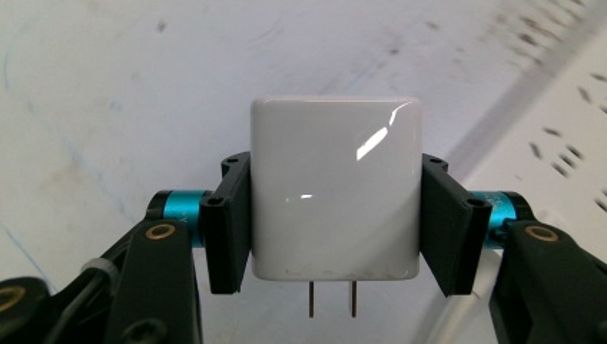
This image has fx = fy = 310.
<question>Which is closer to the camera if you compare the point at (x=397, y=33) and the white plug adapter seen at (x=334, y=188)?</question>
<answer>the white plug adapter seen at (x=334, y=188)</answer>
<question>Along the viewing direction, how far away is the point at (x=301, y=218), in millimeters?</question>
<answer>about 88 mm</answer>
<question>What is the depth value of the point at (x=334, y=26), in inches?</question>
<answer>about 7.9 in</answer>
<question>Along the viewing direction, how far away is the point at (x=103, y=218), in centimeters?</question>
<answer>about 17.4 cm</answer>
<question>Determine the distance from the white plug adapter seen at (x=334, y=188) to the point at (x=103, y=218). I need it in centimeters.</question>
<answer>about 15.1 cm</answer>
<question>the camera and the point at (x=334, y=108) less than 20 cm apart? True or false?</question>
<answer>true</answer>
